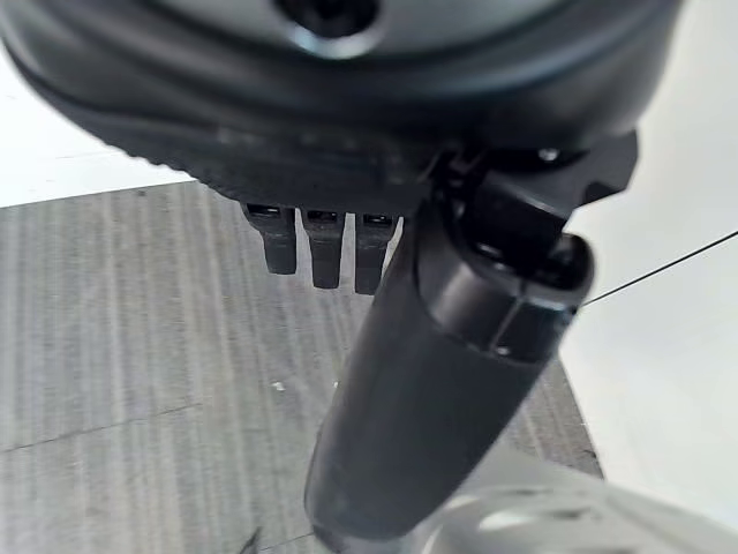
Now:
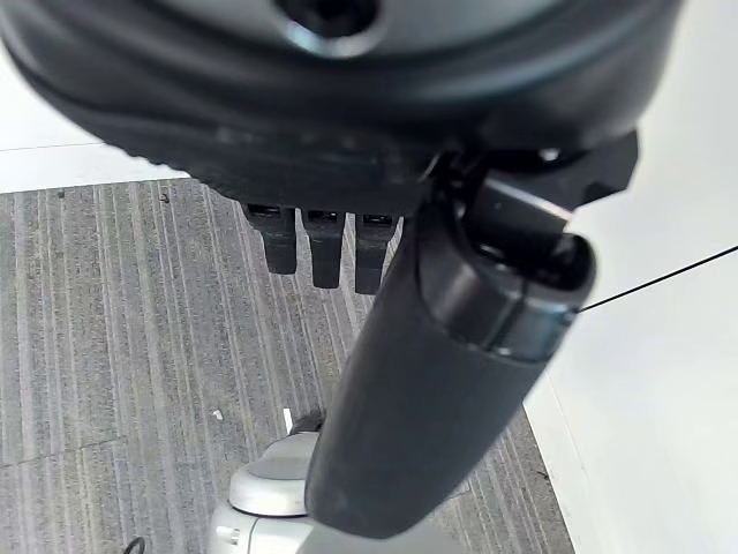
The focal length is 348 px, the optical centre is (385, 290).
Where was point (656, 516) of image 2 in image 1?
[713, 488]
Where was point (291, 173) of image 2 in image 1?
on the gripper
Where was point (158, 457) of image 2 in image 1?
[228, 423]
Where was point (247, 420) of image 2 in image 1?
[304, 392]
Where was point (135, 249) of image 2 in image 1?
[205, 240]
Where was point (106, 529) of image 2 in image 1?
[184, 485]
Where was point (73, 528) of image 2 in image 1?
[155, 483]
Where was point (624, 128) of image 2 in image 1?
on the gripper
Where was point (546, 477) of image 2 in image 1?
[593, 455]
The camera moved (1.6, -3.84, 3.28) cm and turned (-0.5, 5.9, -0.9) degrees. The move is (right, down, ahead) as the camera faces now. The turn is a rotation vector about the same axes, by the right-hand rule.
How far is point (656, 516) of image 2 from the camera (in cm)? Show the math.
In image 1: (713, 488)
Lens distortion: small
With the camera's turn undone = (713, 488) rotated by (0.5, -5.9, 0.9) degrees = (647, 472)
Parallax in y = 472 − 516 = -44 px
Pixels from centre = 472 − 290 = 182 px
Depth = (focal length × move down − pixels from centre × move ahead) / parallax = (348 × (-3.84) − 182 × 3.28) / (-44) = (-1336.32 − 596.96) / (-44) = -1933.28 / (-44) = 43.9 cm
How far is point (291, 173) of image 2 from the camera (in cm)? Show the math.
In image 1: it moves with the camera, so can't triangulate
Estimated depth ≈ 6.3 cm
